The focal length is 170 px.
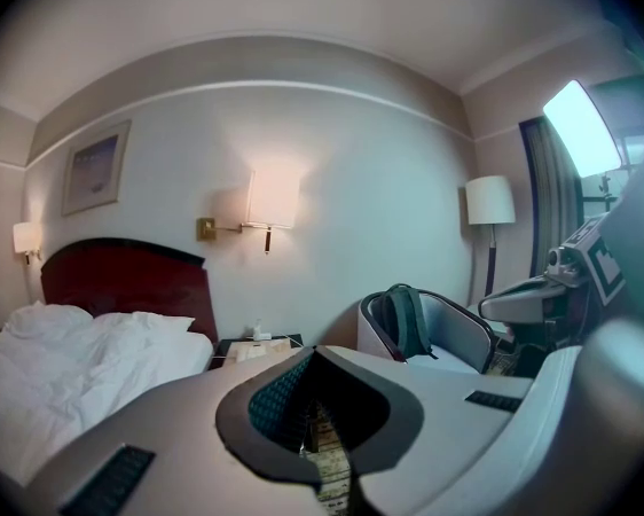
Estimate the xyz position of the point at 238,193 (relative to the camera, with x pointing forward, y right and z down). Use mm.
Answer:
(898, -472, -373)

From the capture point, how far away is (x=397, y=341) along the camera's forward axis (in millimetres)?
907

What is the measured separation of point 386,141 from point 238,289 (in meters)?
1.440

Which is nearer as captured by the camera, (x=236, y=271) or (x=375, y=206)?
(x=236, y=271)

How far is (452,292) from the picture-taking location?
1.468 metres

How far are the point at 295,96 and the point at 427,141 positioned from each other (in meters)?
1.137

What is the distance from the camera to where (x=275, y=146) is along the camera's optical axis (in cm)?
91.7

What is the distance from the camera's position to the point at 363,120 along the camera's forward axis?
104.3cm

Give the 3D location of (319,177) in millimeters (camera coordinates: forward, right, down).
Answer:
(1010, -15, -498)

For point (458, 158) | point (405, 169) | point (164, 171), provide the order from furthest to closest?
1. point (458, 158)
2. point (405, 169)
3. point (164, 171)

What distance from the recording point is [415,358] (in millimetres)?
921

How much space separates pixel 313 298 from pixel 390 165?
42.48 inches

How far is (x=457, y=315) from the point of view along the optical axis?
93.3cm

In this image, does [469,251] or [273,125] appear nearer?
[273,125]

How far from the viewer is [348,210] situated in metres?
1.085

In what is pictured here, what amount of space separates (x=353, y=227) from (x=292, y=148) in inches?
24.58

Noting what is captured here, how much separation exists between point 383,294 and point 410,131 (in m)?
1.312

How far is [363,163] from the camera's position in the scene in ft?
3.533

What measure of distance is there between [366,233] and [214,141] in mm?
1116

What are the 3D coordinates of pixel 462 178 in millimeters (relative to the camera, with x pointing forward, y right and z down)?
(1364, 1384, -778)

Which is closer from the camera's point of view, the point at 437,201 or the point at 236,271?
the point at 236,271

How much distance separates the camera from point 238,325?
0.982m

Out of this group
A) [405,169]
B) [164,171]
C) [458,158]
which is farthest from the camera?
[458,158]
